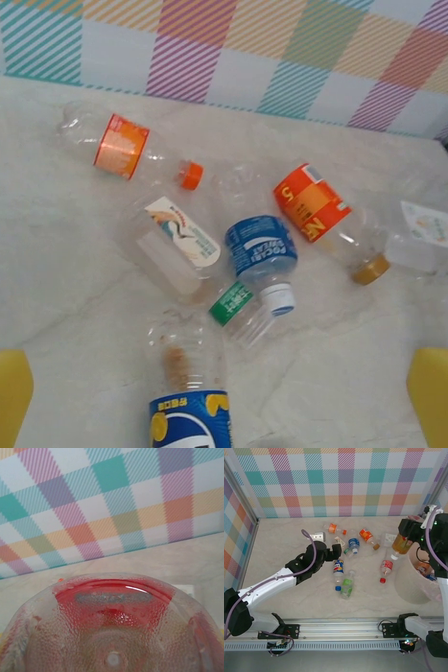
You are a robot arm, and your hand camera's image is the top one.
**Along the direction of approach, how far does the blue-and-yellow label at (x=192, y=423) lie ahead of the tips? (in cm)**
Estimated 9.5 cm.

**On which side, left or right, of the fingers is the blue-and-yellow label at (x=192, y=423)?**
Left.

